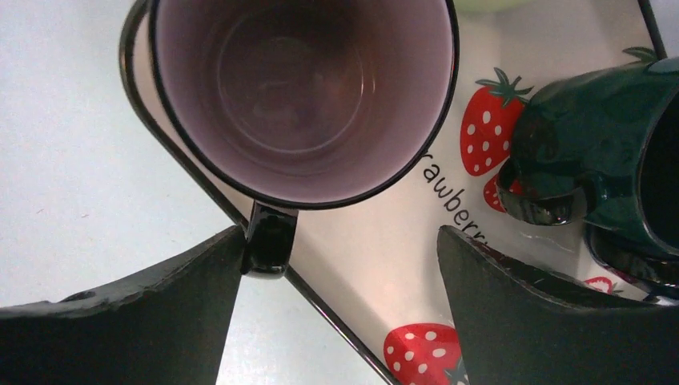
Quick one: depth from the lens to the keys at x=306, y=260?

No keys in view, so I can't say.

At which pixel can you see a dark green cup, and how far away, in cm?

x=609, y=152, 15.0 cm

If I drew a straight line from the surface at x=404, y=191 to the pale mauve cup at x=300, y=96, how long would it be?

approximately 8.4 cm

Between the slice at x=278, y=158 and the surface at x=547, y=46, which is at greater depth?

This photo doesn't show any slice.

